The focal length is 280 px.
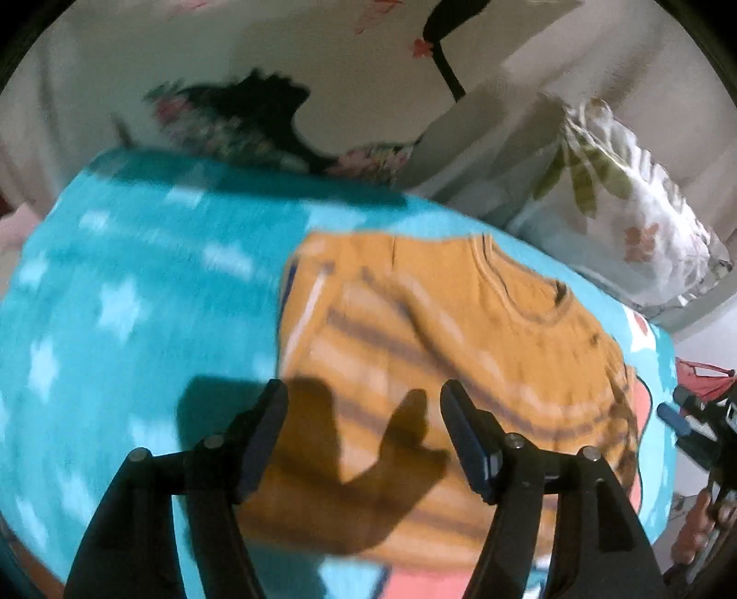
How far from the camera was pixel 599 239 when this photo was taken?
25.4cm

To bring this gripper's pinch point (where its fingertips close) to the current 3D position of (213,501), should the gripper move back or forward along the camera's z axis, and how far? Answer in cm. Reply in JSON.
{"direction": "back", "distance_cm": 8.1}

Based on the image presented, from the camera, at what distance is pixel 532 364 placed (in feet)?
0.638

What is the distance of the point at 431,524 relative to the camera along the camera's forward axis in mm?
138

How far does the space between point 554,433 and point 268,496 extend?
0.701 feet

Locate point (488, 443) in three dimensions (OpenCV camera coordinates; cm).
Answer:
(3.8, 4.1, 7.3)

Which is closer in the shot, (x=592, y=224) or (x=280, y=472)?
(x=280, y=472)

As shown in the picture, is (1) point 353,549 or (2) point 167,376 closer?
(1) point 353,549

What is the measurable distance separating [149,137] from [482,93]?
33.6 cm

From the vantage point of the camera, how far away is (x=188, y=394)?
0.518 ft

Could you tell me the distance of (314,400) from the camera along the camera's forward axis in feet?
0.480

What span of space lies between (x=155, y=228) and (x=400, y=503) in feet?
0.934

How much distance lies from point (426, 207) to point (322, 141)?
0.442ft

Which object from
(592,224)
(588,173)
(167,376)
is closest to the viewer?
(167,376)

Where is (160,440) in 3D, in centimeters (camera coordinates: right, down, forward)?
(-13.8, 8.9, 13.8)

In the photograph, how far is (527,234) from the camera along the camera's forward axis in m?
0.315

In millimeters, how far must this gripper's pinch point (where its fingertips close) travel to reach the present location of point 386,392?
28

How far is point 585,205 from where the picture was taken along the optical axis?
0.227m

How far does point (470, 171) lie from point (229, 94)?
273mm

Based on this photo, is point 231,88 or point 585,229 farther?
point 585,229

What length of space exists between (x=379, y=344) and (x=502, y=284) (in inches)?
6.11

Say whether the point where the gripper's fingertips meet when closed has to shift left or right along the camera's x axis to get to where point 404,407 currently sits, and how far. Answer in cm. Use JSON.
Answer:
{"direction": "right", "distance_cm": 2.2}

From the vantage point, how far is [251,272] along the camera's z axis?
20.4cm

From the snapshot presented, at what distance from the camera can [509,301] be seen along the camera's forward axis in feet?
0.803

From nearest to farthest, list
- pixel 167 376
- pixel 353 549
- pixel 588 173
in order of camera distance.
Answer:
pixel 353 549 < pixel 167 376 < pixel 588 173

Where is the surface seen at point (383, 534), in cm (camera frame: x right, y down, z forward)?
(1.1, 13.5, 13.0)

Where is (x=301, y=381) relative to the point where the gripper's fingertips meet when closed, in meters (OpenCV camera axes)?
(-0.035, 0.005, 0.019)
